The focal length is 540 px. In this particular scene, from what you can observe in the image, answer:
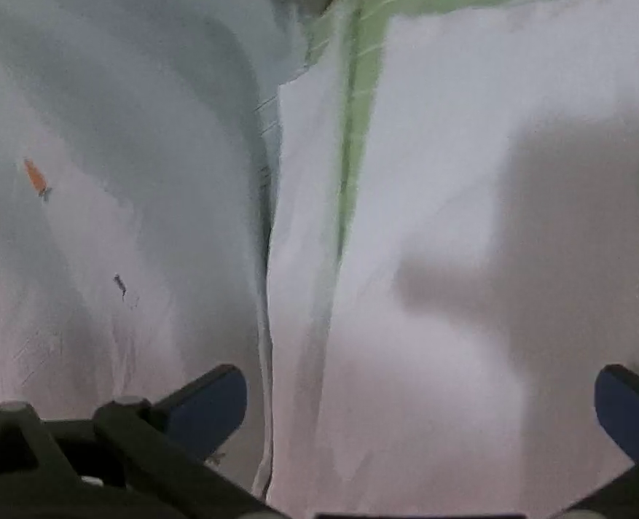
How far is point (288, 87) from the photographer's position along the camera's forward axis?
0.784 m

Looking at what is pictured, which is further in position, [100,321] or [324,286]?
[100,321]

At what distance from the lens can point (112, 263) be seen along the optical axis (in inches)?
32.43

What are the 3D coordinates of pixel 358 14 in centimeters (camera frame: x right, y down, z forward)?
(3.1, -23.7, 49.1)

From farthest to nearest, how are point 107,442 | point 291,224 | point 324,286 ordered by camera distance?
point 291,224
point 324,286
point 107,442

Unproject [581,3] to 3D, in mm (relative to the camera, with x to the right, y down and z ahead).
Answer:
(96, -98, 173)

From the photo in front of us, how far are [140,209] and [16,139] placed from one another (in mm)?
230

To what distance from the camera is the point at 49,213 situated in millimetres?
764

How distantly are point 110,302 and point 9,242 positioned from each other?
19.5 cm

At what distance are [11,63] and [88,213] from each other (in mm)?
264

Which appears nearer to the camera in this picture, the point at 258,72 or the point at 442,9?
the point at 442,9

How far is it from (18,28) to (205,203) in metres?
0.413

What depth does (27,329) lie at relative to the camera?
2.547ft

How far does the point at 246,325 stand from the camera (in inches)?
35.75

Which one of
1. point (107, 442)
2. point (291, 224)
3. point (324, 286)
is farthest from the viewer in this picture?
point (291, 224)

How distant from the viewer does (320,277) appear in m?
0.564

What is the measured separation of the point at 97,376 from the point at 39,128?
0.408m

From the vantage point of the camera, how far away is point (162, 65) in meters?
0.760

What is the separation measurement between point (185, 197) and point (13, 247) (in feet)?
0.952

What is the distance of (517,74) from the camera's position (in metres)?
0.216

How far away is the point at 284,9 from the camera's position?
77.2 centimetres

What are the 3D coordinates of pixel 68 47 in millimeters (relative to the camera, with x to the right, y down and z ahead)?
(-386, -301, 703)
